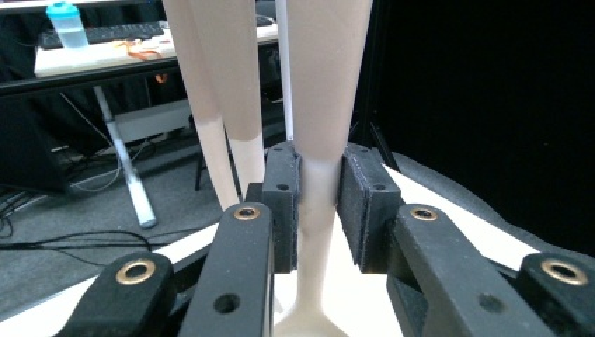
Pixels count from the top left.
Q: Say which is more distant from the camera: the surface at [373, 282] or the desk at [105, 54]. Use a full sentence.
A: Seen from the camera, of the surface at [373, 282] and the desk at [105, 54] the further one is the desk at [105, 54].
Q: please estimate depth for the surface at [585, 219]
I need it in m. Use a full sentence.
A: From the viewpoint of this photo, the surface at [585, 219] is 1.009 m away.
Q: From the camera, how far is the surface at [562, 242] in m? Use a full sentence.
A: In camera coordinates, the surface at [562, 242] has a depth of 1.091 m.
